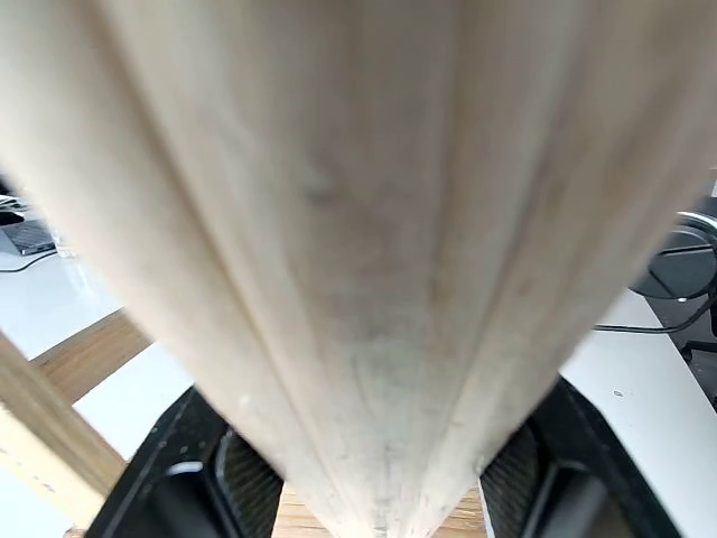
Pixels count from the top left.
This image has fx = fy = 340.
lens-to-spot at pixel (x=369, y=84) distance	3.0 centimeters
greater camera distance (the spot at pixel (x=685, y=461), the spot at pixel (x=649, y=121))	the spot at pixel (x=685, y=461)
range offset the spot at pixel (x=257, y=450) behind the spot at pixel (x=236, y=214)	2.8 centimeters
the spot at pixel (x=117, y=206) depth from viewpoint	3.5 centimeters
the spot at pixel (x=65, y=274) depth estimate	60.1 centimeters
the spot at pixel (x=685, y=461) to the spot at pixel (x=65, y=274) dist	86.5 centimeters
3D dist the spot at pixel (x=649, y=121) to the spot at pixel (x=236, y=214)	4.2 centimeters
